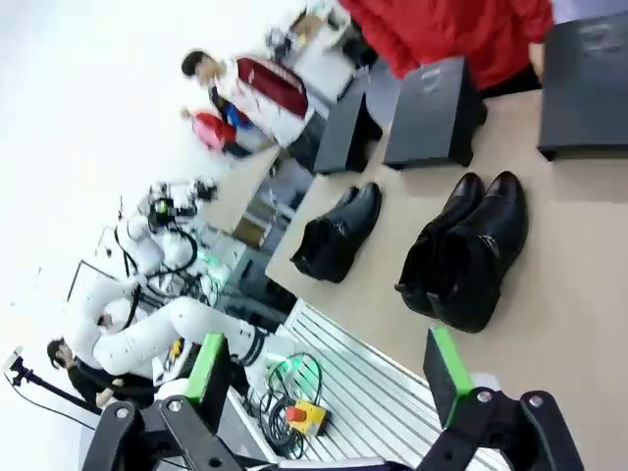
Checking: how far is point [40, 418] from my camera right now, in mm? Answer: 1932 mm
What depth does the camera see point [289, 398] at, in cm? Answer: 95.4 cm
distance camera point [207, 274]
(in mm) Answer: 2088 mm
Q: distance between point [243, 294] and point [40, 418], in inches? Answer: 79.6 in
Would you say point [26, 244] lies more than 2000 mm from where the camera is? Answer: yep
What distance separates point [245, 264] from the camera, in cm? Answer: 214.1 cm
